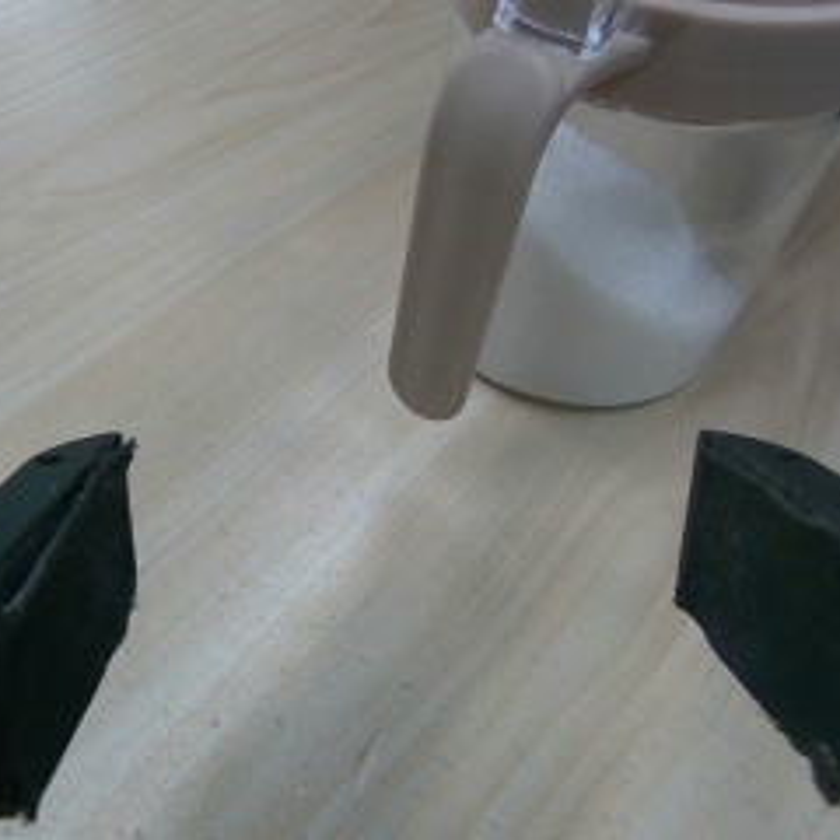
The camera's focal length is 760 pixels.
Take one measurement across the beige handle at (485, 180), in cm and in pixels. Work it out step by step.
True span: about 6.2 cm
Opposite edges: (388, 365), (556, 46)
Span in the image = sqrt((556 - 388)^2 + (365 - 46)^2) = 361 px
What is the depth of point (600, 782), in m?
0.132
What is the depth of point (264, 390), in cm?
18.4
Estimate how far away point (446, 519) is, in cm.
16.4
